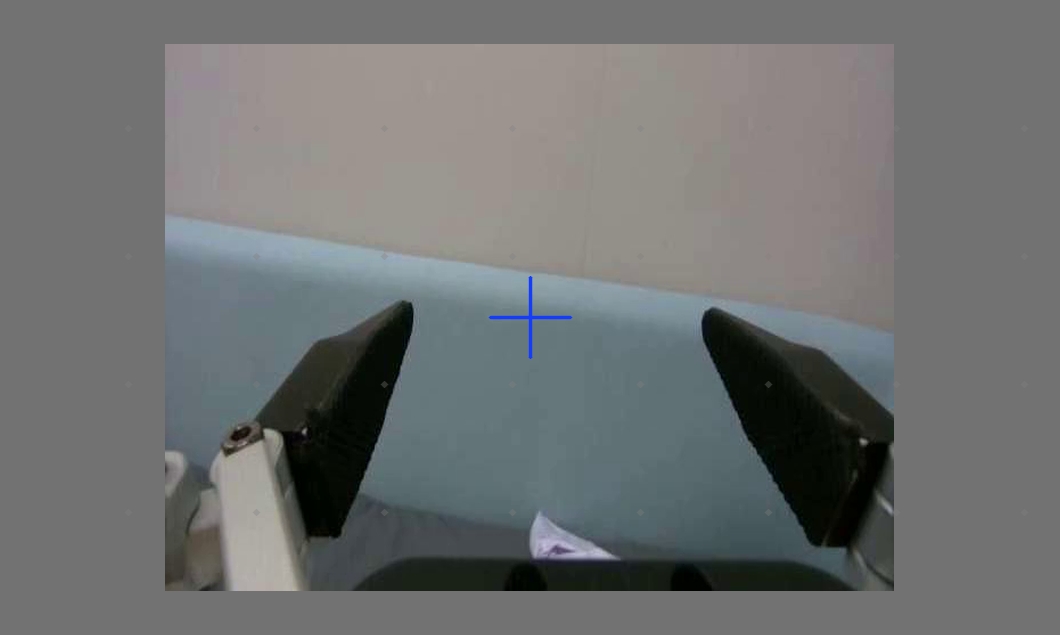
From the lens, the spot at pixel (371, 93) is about 66.9 centimetres away.
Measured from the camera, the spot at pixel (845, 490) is 7.5 centimetres away.
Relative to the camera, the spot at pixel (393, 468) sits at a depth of 74.2 centimetres.
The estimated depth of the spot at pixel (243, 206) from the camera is 71.1 centimetres.
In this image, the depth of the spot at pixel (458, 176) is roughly 70.4 centimetres.
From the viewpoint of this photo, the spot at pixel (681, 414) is 70.1 centimetres away.
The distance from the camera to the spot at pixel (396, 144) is 69.0 centimetres.
